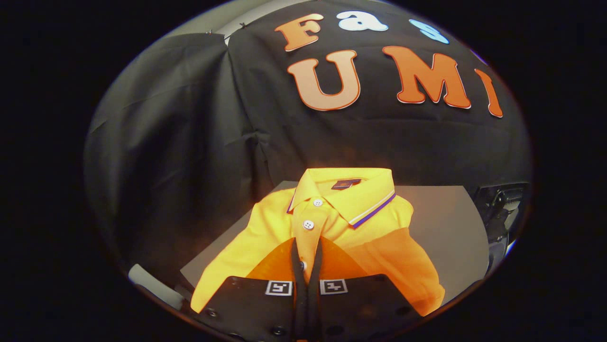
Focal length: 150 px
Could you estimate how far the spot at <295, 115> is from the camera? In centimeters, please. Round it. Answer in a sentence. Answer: The camera is 69 centimeters from the spot at <295, 115>.
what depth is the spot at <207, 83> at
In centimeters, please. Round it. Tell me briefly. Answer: Looks like 48 centimeters.
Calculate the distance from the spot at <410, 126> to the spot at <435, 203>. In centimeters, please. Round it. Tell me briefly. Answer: Approximately 46 centimeters.
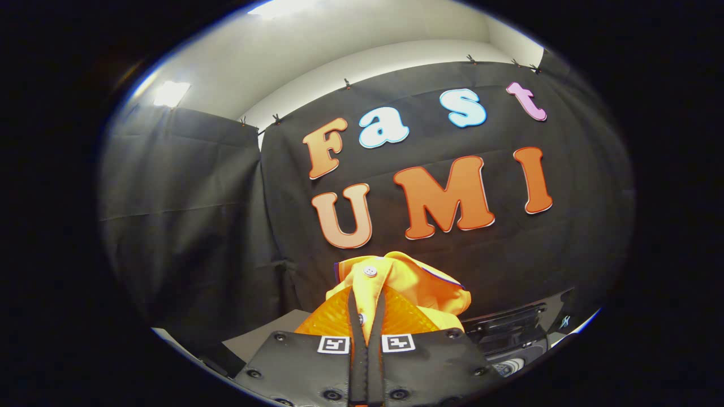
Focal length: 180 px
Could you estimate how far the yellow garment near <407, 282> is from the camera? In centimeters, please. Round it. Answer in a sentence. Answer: The camera is 14 centimeters from the yellow garment near <407, 282>.
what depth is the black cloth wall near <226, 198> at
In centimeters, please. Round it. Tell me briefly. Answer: Looks like 72 centimeters.
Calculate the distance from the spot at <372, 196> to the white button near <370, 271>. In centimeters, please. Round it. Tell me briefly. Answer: Approximately 67 centimeters.
